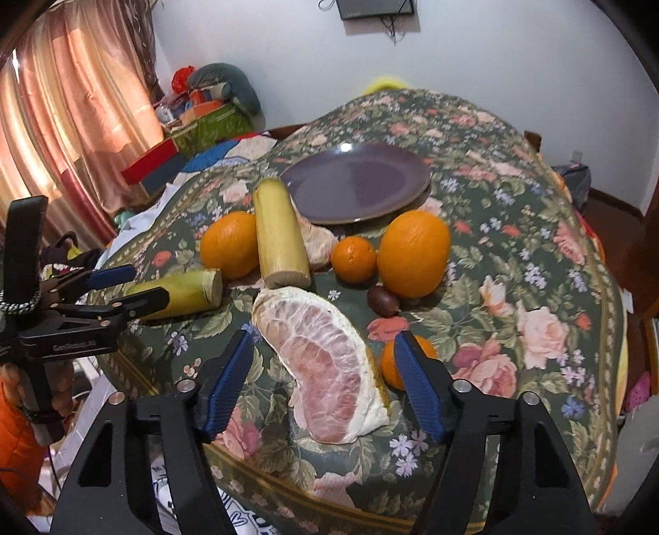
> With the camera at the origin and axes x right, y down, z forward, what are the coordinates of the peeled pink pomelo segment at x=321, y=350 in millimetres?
(0, 45, 145)
